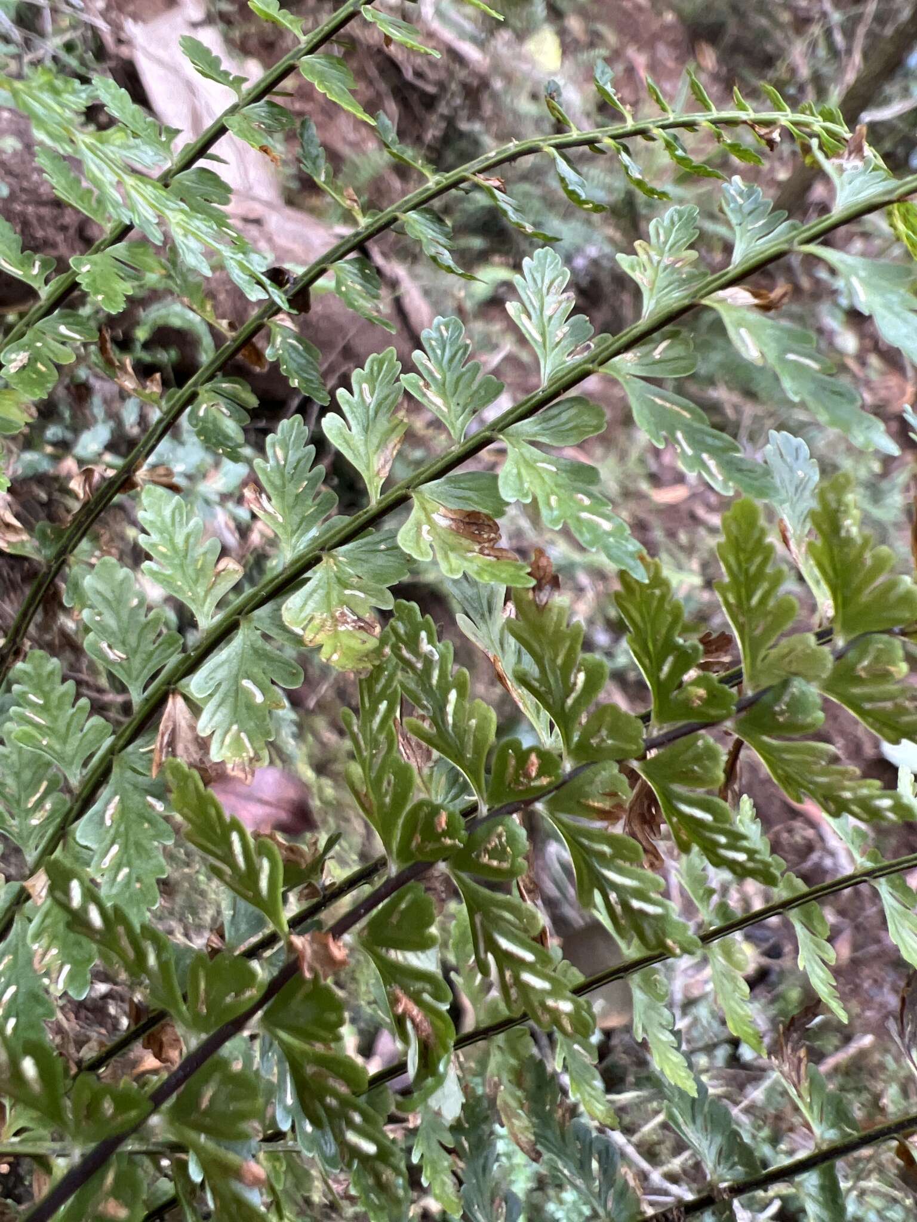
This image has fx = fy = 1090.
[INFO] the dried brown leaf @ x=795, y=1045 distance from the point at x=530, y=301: 14 cm
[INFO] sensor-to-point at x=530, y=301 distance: 17 cm
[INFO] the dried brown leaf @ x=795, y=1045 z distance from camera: 20 cm
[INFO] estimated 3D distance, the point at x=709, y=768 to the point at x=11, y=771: 12 cm
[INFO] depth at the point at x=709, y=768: 13 cm
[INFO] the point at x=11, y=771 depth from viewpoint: 19 cm
